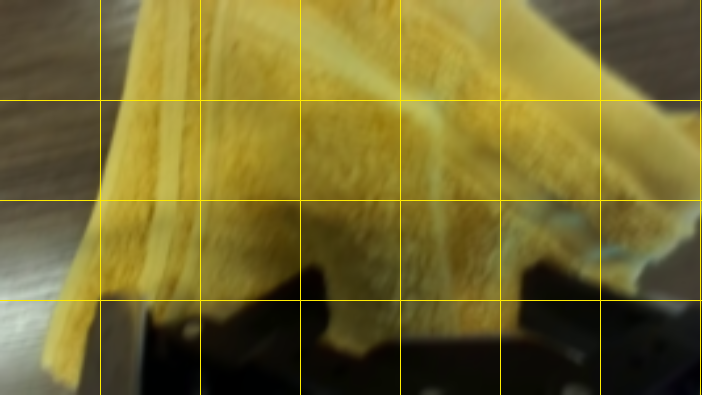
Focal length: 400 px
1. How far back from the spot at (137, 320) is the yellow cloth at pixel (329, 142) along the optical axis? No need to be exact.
34 mm
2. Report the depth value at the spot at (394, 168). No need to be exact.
124 mm
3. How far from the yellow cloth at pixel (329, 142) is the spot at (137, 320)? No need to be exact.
70 mm
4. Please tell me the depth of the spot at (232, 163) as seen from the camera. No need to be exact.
132 mm
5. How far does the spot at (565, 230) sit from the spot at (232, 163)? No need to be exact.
109 mm
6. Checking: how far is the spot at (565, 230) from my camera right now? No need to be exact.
128 mm
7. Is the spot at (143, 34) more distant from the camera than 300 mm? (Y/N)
N
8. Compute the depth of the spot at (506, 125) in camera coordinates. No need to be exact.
123 mm
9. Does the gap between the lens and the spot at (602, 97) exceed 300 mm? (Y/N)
N
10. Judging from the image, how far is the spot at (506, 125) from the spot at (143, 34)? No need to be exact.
117 mm
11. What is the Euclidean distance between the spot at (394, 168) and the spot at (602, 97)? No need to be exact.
67 mm
